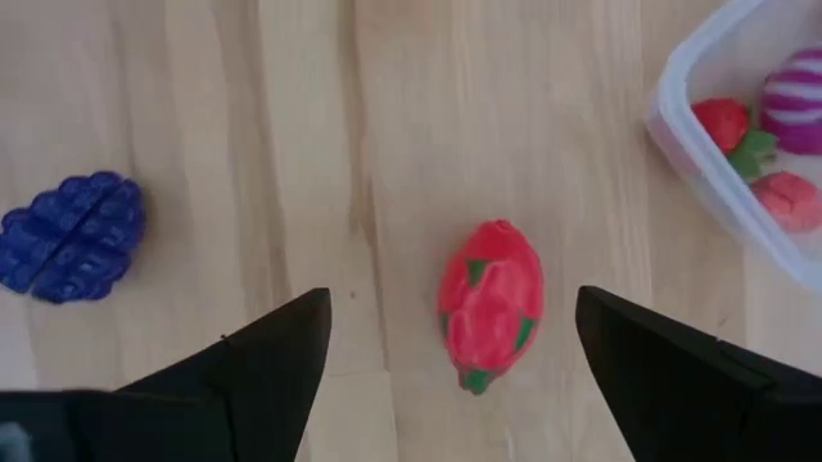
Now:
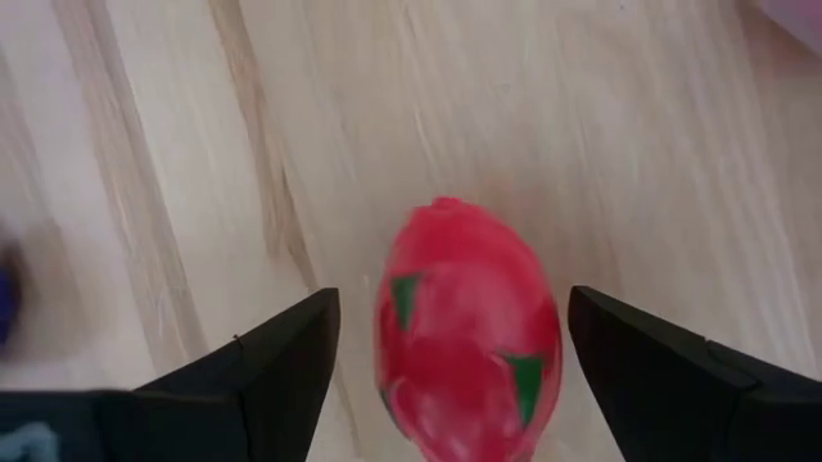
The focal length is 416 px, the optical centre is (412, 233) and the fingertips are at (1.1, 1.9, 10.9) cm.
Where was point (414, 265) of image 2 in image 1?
[482, 254]
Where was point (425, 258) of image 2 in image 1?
[490, 253]
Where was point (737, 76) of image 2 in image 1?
[639, 171]
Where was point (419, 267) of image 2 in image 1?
[485, 256]
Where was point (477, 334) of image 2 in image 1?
[509, 299]
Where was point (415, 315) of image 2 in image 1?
[481, 281]
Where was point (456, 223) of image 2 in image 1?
[509, 237]
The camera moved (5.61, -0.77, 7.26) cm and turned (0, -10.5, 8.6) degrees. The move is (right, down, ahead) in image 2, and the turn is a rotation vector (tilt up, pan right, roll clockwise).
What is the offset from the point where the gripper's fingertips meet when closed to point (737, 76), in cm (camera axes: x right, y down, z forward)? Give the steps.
In image 1: (639, 171)
Lens distortion: small
Without the rotation = (639, 171) rotated by (0, 10.5, -8.6) degrees = (736, 119)
Parallax in y = 119 - 76 = 43 px
Pixels from centre = 119 - 233 = -114 px
Depth = (focal length * move down - pixels from centre * move ahead) / parallax = (416 * (-0.77) - (-114) * 7.26) / 43 = (-320.32 - (-827.64)) / 43 = 507.32 / 43 = 11.8 cm
Right of the camera ~ 9.4 cm
Down from the camera ~ -4.5 cm
From the fingertips = (right, down, depth) - fingertips = (9.4, -4.5, 11.8) - (1.1, 1.9, 10.9) = (8.3, -6.4, 0.9) cm
Between the fingers? no
